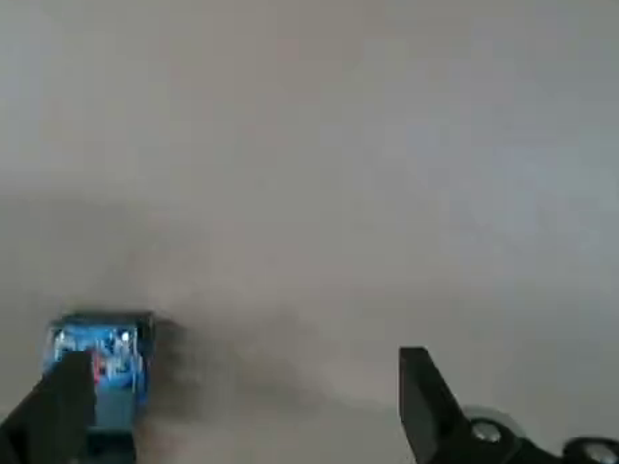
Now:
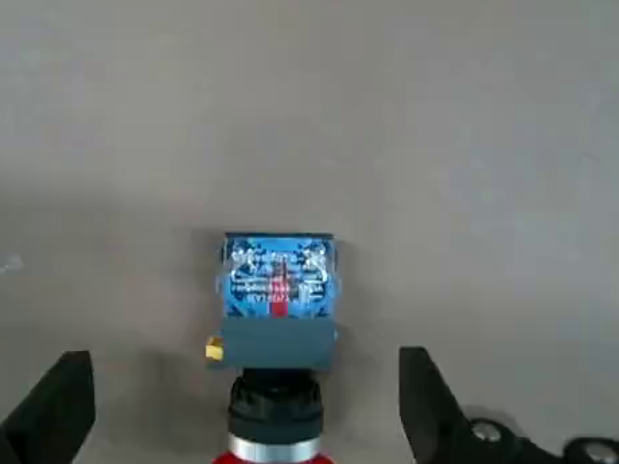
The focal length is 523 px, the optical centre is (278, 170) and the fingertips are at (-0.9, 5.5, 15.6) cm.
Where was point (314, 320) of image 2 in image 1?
[118, 393]
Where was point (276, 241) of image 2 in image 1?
[89, 329]
